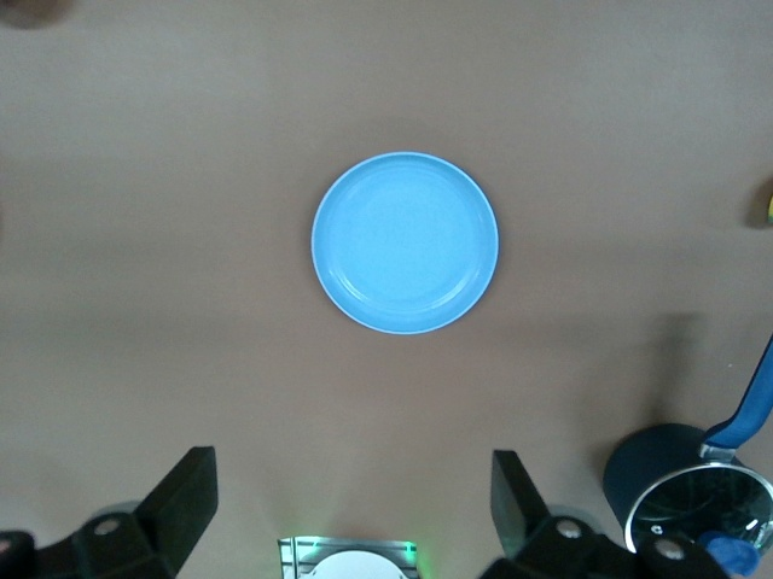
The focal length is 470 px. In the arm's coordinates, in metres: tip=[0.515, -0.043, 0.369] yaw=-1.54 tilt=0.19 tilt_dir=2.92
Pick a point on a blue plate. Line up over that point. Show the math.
Blue plate: pixel (406, 240)
Spot straight below the gripper: (391, 247)
Offset right in the image ≈ 0.016 m
Offset up in the image ≈ 0.008 m
Image right, in the arm's axes = (cos(yaw), sin(yaw)) = (cos(-1.54), sin(-1.54)) = (0.031, -1.000)
Image up, in the arm's axes = (-sin(yaw), cos(yaw)) = (1.000, 0.031)
Move = offset right × image right + offset up × image up = 0.016 × (0.031, -1.000) + 0.008 × (1.000, 0.031) = (0.008, -0.016) m
Goal = tip + move = (0.515, -0.043) + (0.008, -0.016) = (0.523, -0.059) m
Distance to move = √(0.008² + (-0.016)²) = 0.018 m
Lined up to begin with (within 0.02 m)? 0.018 < 0.02, so yes
